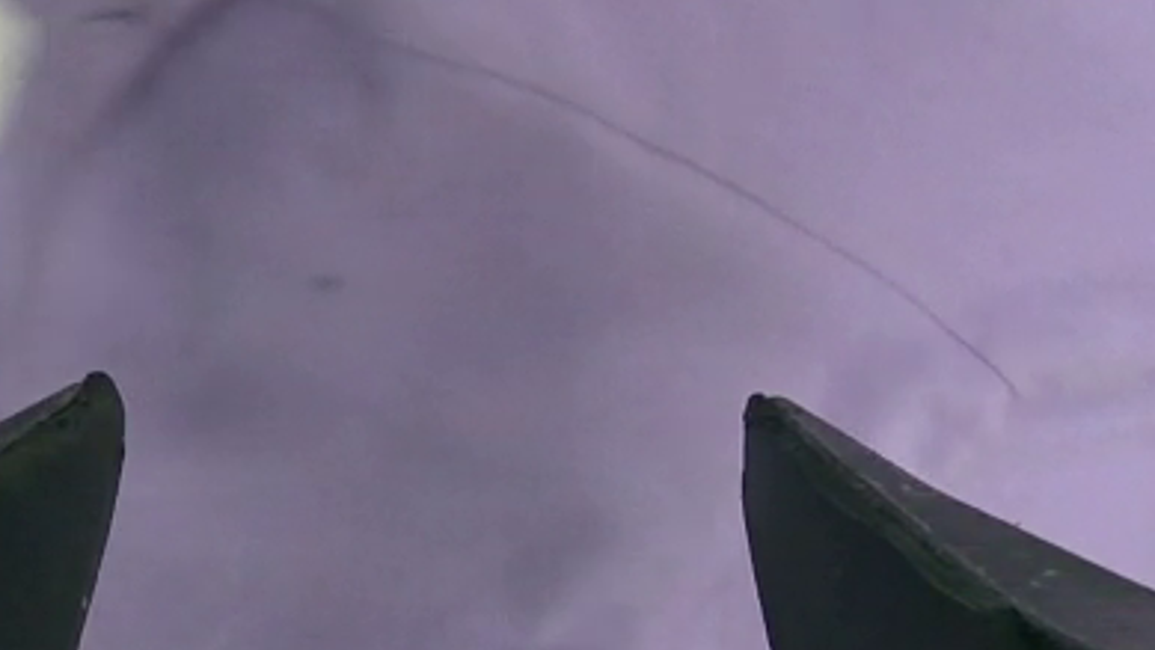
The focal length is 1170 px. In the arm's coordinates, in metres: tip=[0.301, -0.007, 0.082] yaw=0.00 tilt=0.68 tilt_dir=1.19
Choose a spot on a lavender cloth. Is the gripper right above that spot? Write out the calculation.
Lavender cloth: pixel (559, 63)
Going straight down, the gripper lands at: (335, 277)
Offset right in the image ≈ 0.042 m
Offset up in the image ≈ 0.039 m
Image right, in the arm's axes = (cos(yaw), sin(yaw)) = (cos(0.00), sin(0.00)) = (1.000, 0.000)
Image up, in the arm's axes = (-sin(yaw), cos(yaw)) = (0.000, 1.000)
Move = offset right × image right + offset up × image up = 0.042 × (1.000, 0.000) + 0.039 × (0.000, 1.000) = (0.042, 0.039) m
Target = tip + move = (0.301, -0.007) + (0.042, 0.039) = (0.343, 0.032) m
Length of the move = √(0.042² + 0.039²) = 0.057 m
Lined up (within 0.02 m)? 0.057 ≥ 0.02, so no
